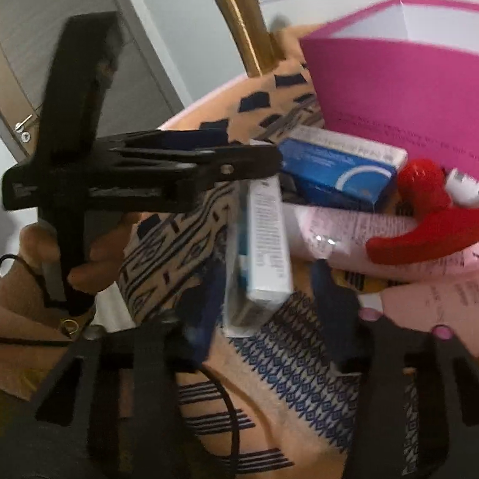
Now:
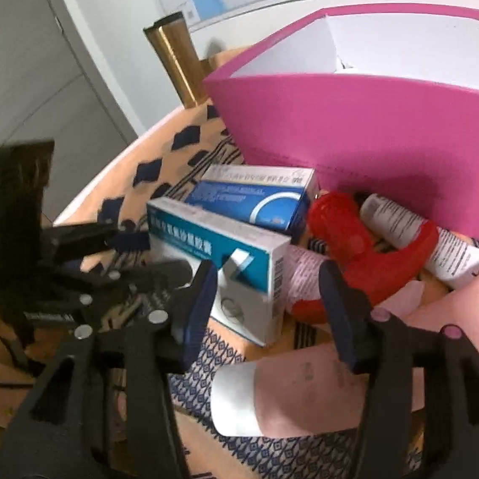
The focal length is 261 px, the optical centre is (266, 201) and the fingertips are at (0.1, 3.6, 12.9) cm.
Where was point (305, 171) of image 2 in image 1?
[396, 149]
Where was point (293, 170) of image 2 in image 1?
[384, 146]
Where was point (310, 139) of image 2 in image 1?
[396, 107]
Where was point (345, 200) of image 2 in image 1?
[432, 164]
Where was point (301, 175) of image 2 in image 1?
[393, 153]
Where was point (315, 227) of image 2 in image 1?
[402, 186]
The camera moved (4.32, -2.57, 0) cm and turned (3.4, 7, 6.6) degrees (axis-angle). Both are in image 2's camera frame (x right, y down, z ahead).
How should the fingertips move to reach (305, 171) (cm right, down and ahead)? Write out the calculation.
Match in image 1: (396, 149)
Lens distortion: too large to triangulate
Depth ≈ 20.0 cm
Right of the camera = (x − centre x) × depth ÷ focal length = (305 − 266) × 20.0 ÷ 261 = 3.0 cm
Down from the camera = (y − centre y) × depth ÷ focal length = (171 − 201) × 20.0 ÷ 261 = -2.3 cm
From the fingertips = (right, down, depth) − fingertips = (3.0, -2.3, 20.0) − (0.1, 3.6, 12.9) = (2.9, -5.9, 7.1) cm
If I closed now, would that point be between the fingertips? no
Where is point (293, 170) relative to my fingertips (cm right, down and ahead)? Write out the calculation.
Match in image 1: (384, 146)
Lens distortion: too large to triangulate
Depth ≈ 20.4 cm
Right of the camera = (x − centre x) × depth ÷ focal length = (293 − 266) × 20.4 ÷ 261 = 2.1 cm
Down from the camera = (y − centre y) × depth ÷ focal length = (170 − 201) × 20.4 ÷ 261 = -2.4 cm
From the fingertips = (right, down, depth) − fingertips = (2.1, -2.4, 20.4) − (0.1, 3.6, 12.9) = (2.0, -6.0, 7.5) cm
If I closed now, would that point be between the fingertips? no
